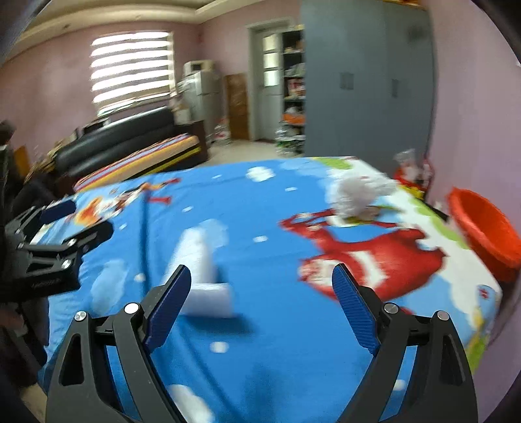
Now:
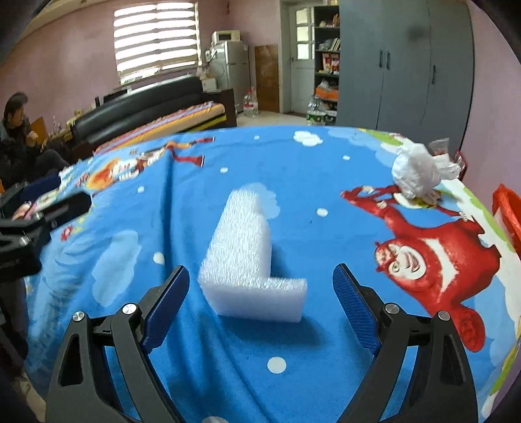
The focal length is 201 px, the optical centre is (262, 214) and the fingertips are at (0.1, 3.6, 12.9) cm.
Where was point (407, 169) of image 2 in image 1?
[338, 194]
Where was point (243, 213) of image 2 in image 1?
[189, 245]
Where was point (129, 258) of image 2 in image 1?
[118, 280]
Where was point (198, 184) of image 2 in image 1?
[166, 222]
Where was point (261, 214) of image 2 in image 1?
[203, 245]
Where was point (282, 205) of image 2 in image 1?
[230, 235]
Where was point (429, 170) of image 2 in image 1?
[359, 192]
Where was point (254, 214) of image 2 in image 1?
[196, 245]
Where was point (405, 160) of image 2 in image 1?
[337, 186]
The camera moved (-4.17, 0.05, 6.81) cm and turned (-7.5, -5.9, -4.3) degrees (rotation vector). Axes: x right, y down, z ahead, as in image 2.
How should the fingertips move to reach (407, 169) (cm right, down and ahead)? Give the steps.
In image 1: (338, 194)
Lens distortion: too large to triangulate
Depth by eye ≈ 21.3 cm
Right of the camera ≈ 19.5 cm
Down from the camera ≈ -6.1 cm
From the fingertips = (right, down, depth) − fingertips = (19.5, -6.1, 21.3) − (0.1, 3.6, 12.9) = (19.4, -9.7, 8.4) cm
Would the fingertips close on that exact spot? no
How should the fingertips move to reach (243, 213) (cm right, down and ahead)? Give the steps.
In image 1: (189, 245)
Lens distortion: too large to triangulate
Depth by eye ≈ 14.3 cm
Right of the camera = (x − centre x) × depth / focal length = (243 − 262) × 14.3 / 201 = -1.4 cm
Down from the camera = (y − centre y) × depth / focal length = (213 − 214) × 14.3 / 201 = -0.1 cm
From the fingertips = (right, down, depth) − fingertips = (-1.4, -0.1, 14.3) − (0.1, 3.6, 12.9) = (-1.5, -3.7, 1.4) cm
Would the fingertips close on that exact spot? no
